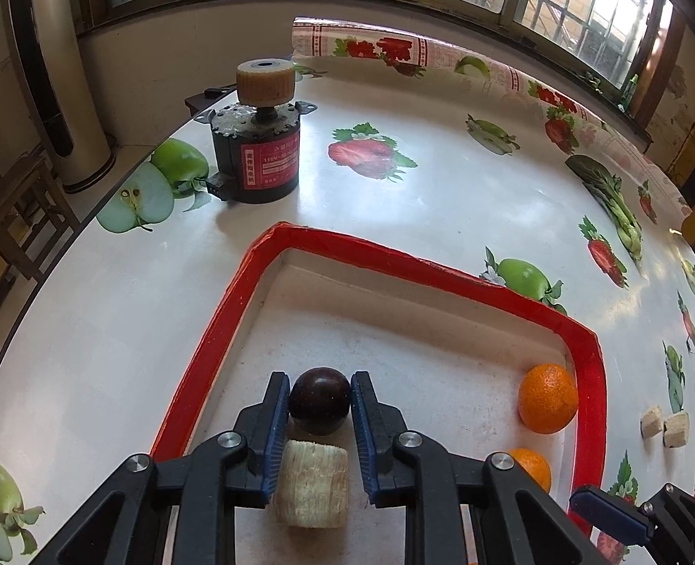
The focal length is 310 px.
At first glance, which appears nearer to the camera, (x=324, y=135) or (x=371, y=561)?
(x=371, y=561)

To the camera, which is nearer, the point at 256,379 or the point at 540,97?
the point at 256,379

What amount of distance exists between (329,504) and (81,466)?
0.123 meters

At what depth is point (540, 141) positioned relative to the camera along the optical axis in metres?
0.357

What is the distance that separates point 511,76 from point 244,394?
0.437 m

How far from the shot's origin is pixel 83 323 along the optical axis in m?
0.121

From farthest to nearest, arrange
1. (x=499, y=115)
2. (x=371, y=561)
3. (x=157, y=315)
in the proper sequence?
(x=499, y=115)
(x=157, y=315)
(x=371, y=561)

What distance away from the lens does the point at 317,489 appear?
3.48 inches

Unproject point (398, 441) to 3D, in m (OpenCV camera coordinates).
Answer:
(0.015, 0.044, 0.076)

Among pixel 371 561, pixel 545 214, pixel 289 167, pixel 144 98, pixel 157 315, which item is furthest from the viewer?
pixel 144 98

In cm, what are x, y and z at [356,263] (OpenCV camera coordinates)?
(0.5, -0.9, 15.5)

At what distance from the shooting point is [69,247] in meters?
0.129

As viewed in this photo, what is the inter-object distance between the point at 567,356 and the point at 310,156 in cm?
23.9

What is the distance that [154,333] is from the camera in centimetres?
13.4

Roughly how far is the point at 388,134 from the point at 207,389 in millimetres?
268

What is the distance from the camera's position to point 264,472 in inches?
2.64

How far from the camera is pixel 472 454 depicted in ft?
0.407

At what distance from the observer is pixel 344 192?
8.45 inches

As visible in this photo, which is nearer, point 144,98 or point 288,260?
point 288,260

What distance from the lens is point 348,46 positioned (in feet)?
0.929

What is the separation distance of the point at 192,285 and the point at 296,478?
0.115 m

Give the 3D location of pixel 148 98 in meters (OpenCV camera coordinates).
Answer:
(-1.011, -1.003, 1.155)

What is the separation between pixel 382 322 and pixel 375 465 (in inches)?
3.58
